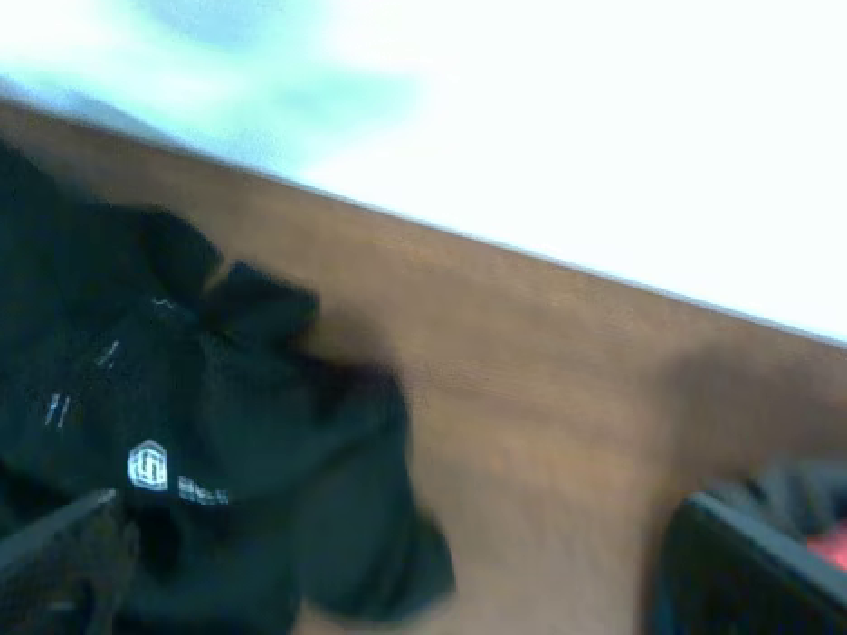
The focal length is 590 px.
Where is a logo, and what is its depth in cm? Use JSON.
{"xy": [145, 456], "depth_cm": 32.1}
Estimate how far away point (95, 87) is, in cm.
40.3
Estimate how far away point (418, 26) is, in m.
0.26
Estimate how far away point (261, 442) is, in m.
0.32
